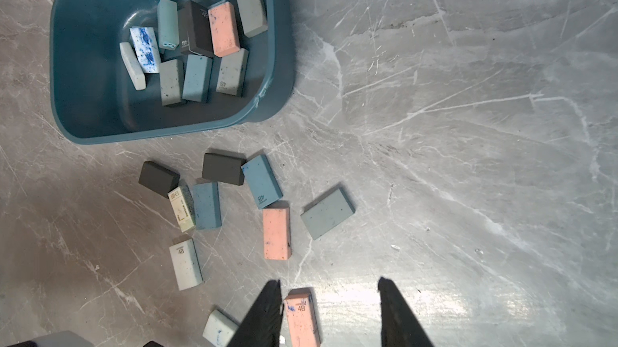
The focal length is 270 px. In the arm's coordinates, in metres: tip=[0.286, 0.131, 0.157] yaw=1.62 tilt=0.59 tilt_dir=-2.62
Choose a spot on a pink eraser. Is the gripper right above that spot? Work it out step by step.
Pink eraser: at (302, 321)
Spot straight below the gripper: (381, 214)
Error right in the image ≈ -0.070 m
Error up in the image ≈ -0.093 m
Image right, in the arm's axes = (cos(yaw), sin(yaw)) = (cos(1.62), sin(1.62)) = (-0.049, 0.999)
Image up, in the arm's axes = (-sin(yaw), cos(yaw)) = (-0.999, -0.049)
Move = error right × image right + error up × image up = -0.070 × (-0.049, 0.999) + (-0.093) × (-0.999, -0.049) = (0.096, -0.065) m
Goal = tip + move = (0.286, 0.131) + (0.096, -0.065) = (0.382, 0.066) m
Distance to move = √(0.096² + (-0.065)²) = 0.116 m
Lined up (within 0.02 m)? 0.116 ≥ 0.02, so no
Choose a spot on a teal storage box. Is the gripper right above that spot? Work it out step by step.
Teal storage box: at (55, 33)
Spot straight below the gripper: (381, 214)
Error right in the image ≈ -0.310 m
Error up in the image ≈ 0.159 m
Image right, in the arm's axes = (cos(yaw), sin(yaw)) = (cos(1.62), sin(1.62)) = (-0.049, 0.999)
Image up, in the arm's axes = (-sin(yaw), cos(yaw)) = (-0.999, -0.049)
Move = error right × image right + error up × image up = -0.310 × (-0.049, 0.999) + 0.159 × (-0.999, -0.049) = (-0.144, -0.317) m
Goal = tip + move = (0.286, 0.131) + (-0.144, -0.317) = (0.142, -0.186) m
Distance to move = √((-0.144)² + (-0.317)²) = 0.348 m
Lined up (within 0.02 m)? 0.348 ≥ 0.02, so no
